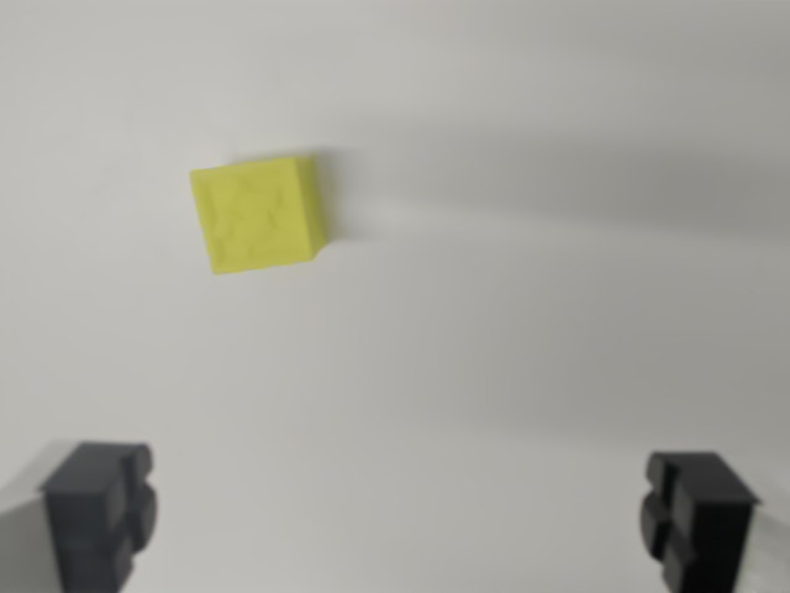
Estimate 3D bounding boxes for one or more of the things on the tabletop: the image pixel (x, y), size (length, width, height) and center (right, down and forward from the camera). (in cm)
1. yellow cube: [254, 215]; [5.8, 5.3, 5.3]; [-7.0, -4.8, 34.8] cm

